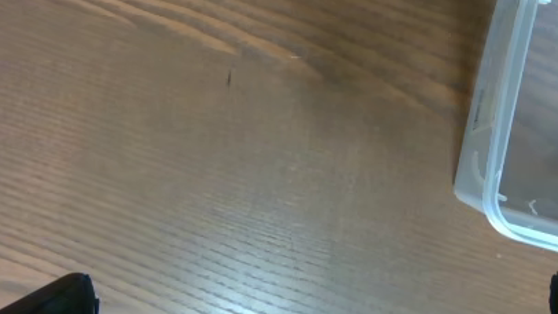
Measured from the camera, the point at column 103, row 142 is 31.9cm away.
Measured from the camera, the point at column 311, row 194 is 30.3cm away.
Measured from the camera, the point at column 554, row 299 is 9.0cm away.
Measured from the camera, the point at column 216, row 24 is 31.3cm away.
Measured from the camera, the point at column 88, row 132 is 32.1cm away.
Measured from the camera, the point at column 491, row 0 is 29.2cm away.
